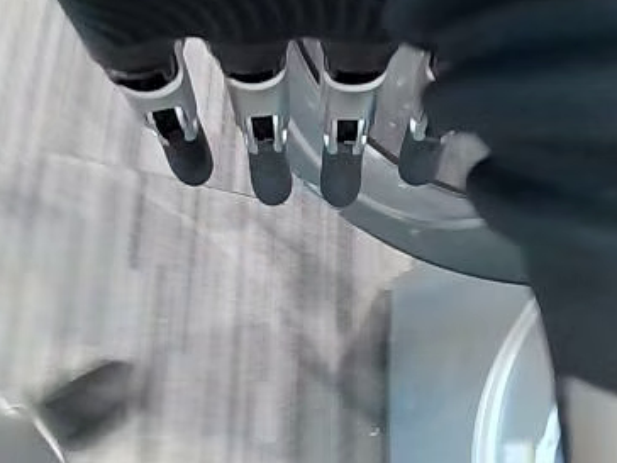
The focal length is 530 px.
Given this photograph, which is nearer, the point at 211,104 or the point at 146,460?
the point at 146,460

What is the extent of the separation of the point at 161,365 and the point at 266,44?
0.518m

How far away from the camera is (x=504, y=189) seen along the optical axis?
65 millimetres

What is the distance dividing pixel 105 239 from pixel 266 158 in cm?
45.0

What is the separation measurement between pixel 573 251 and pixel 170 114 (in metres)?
0.127

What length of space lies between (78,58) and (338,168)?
538 millimetres

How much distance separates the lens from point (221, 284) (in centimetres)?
61.8

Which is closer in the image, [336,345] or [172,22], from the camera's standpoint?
[172,22]

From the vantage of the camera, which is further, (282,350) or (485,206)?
(282,350)

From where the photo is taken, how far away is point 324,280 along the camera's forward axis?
67.0 centimetres

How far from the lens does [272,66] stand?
130mm

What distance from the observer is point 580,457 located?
0.361 ft

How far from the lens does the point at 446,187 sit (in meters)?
0.384

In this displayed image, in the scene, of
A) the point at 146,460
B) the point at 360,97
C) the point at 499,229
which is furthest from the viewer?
the point at 146,460

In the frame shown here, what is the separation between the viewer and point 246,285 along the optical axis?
2.061 feet

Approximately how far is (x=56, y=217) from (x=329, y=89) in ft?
1.638

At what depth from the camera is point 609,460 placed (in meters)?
0.103

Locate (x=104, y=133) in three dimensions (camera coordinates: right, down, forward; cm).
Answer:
(-22.9, -10.9, 61.1)

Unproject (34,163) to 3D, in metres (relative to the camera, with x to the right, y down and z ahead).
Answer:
(-0.289, -0.070, 0.575)

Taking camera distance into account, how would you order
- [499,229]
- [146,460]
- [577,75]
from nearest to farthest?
[577,75]
[499,229]
[146,460]

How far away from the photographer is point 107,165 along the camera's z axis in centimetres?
60.4

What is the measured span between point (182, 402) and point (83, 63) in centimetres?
39.4

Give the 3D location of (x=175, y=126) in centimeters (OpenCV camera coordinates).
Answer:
(-4.0, -3.1, 16.4)
